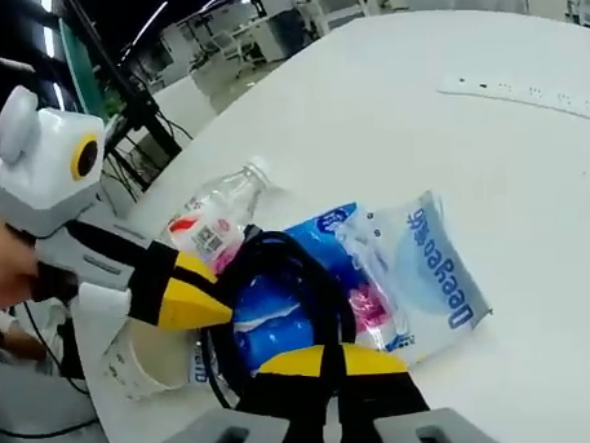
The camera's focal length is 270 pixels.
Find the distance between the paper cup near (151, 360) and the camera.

I'd estimate 15.8 cm.

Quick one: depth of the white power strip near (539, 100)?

Maybe 19.8 cm.

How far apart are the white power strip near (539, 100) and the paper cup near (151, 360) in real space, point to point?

That's roughly 46.2 cm.

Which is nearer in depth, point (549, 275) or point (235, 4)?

Point (549, 275) is closer.

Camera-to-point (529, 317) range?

I'd estimate 10.9 cm.

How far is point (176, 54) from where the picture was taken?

The camera is 417.0 cm from point (176, 54).

